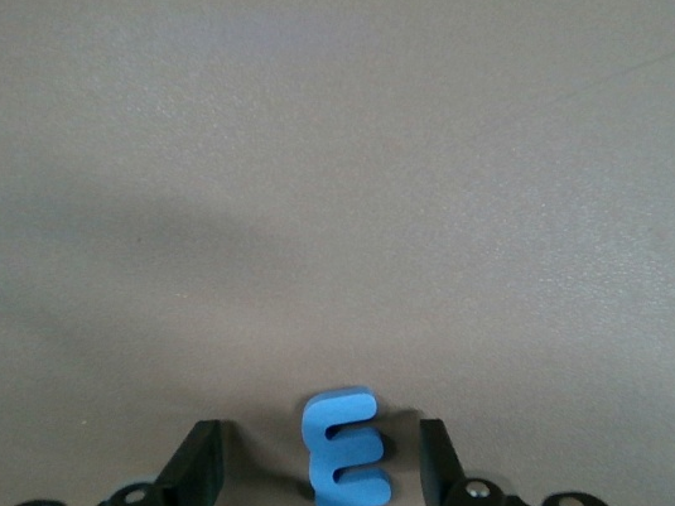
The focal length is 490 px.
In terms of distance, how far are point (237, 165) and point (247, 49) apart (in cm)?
3.8

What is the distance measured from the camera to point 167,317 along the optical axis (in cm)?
16.1

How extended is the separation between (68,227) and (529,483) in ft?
0.574

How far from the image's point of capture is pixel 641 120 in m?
0.159

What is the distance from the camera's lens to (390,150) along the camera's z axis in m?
0.160

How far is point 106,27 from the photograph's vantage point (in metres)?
0.160

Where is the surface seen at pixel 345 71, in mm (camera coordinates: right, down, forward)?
(3, -59, 160)

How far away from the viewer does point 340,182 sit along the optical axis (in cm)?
16.0

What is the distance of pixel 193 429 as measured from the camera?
0.147 meters

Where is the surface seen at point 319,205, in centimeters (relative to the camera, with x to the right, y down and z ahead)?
(-0.6, -1.6, 16.0)

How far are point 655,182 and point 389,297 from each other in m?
0.097

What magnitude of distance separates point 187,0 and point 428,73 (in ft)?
0.268

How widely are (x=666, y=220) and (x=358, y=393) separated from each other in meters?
0.118

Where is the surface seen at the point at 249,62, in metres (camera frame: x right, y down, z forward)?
(-0.029, -0.062, 0.160)

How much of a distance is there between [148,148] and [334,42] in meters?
0.070

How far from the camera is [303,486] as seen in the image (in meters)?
0.161

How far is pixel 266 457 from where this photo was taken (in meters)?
0.161

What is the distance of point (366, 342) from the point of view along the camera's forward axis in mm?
161
